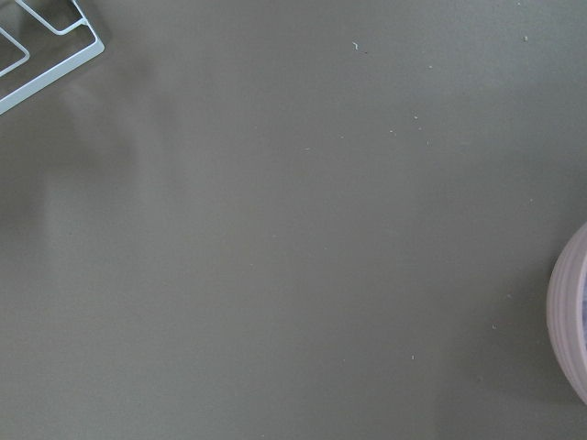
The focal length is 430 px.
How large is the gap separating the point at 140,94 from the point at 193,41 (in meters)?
0.067

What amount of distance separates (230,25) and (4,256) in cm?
27.9

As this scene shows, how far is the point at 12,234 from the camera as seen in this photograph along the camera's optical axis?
35.8cm

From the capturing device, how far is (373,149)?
368 mm

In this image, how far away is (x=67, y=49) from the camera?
0.375 m

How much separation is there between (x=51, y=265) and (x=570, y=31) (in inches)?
19.64

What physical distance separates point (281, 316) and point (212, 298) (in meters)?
0.058

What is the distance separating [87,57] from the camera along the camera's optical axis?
14.77 inches

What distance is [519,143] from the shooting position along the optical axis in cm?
36.9

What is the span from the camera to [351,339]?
0.346 metres

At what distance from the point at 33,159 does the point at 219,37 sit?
194 millimetres

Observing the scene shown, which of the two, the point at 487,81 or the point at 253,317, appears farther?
the point at 487,81

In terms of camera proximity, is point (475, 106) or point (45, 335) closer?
point (45, 335)

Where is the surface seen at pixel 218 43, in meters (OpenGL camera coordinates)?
(-0.067, 0.160, -0.381)

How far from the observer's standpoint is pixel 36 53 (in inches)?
14.74

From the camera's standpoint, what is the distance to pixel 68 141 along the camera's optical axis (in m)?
0.369

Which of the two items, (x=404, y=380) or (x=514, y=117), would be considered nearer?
(x=404, y=380)

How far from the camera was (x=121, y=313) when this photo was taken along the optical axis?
34.9 centimetres

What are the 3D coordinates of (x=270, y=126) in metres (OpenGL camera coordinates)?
(-0.021, 0.084, -0.371)

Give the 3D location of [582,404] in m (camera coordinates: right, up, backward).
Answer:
(0.232, -0.146, -0.339)

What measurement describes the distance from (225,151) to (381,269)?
0.166m
